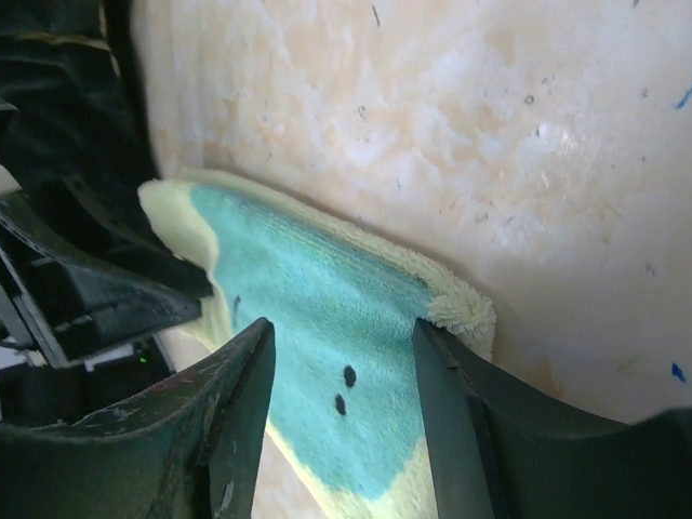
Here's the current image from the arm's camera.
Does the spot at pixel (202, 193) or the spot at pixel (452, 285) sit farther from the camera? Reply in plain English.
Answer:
Of the spot at pixel (202, 193) and the spot at pixel (452, 285), the more remote from the camera is the spot at pixel (202, 193).
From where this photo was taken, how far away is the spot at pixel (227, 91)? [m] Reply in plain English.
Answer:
The camera is separated from the spot at pixel (227, 91) by 0.259 meters.
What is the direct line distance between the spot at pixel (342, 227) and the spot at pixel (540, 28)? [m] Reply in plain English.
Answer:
Straight-line distance, the spot at pixel (342, 227) to the spot at pixel (540, 28): 0.097 meters.
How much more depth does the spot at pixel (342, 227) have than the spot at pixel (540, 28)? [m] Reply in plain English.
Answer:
The depth gap between the spot at pixel (540, 28) and the farther spot at pixel (342, 227) is 0.075 meters.
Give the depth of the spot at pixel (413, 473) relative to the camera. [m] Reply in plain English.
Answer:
From where the picture was taken, the spot at pixel (413, 473) is about 0.160 meters away.
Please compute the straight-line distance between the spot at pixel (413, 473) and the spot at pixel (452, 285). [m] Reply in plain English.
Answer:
The Euclidean distance from the spot at pixel (413, 473) to the spot at pixel (452, 285) measures 0.070 meters.
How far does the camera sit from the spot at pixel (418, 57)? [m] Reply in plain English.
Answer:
The spot at pixel (418, 57) sits 0.138 meters from the camera.
